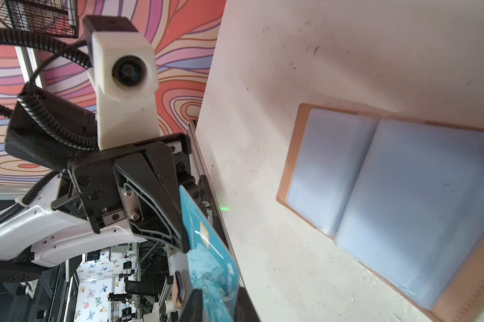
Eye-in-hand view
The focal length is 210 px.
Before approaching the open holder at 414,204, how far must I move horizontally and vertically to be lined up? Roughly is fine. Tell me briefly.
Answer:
Adjust 5in to the right and 1in up.
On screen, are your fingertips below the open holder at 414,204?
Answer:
Yes.
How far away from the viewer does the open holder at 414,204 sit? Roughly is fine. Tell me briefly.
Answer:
Maybe 5in.
